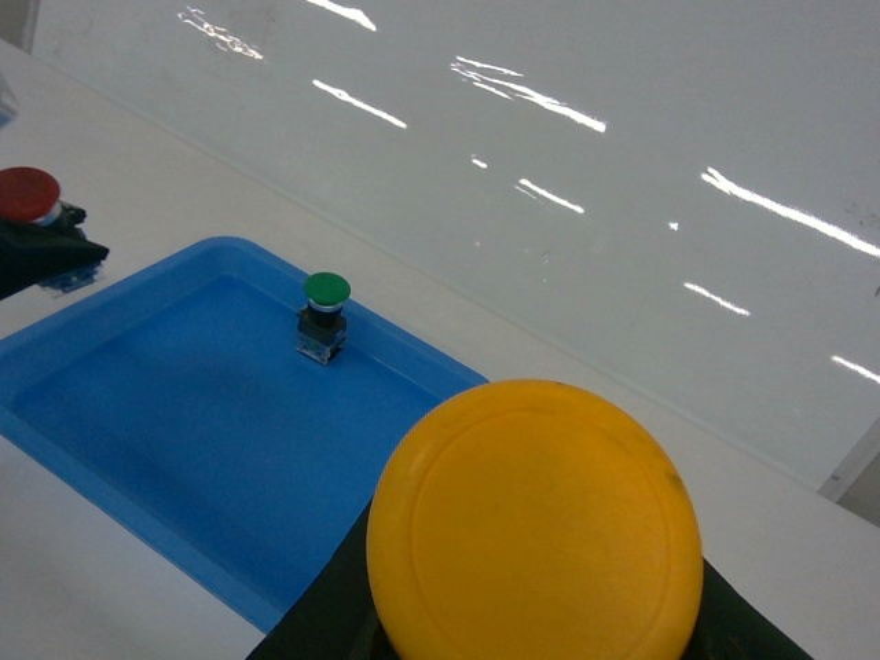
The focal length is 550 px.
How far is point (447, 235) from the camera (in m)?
0.620
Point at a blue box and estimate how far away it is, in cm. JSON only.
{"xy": [151, 414], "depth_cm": 40.5}
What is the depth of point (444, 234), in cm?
62.1
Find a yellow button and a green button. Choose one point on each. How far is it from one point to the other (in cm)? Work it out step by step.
Yellow button: at (536, 530), depth ≈ 6.5 cm
Green button: at (326, 308), depth ≈ 44.0 cm
Offset across the image ≈ 12.0 cm
Depth offset = 44.0 - 6.5 = 37.5 cm
Distance = √(offset across the image² + depth offset²) = √(12.0² + 37.5²) = 39.4 cm
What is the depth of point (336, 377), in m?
0.473
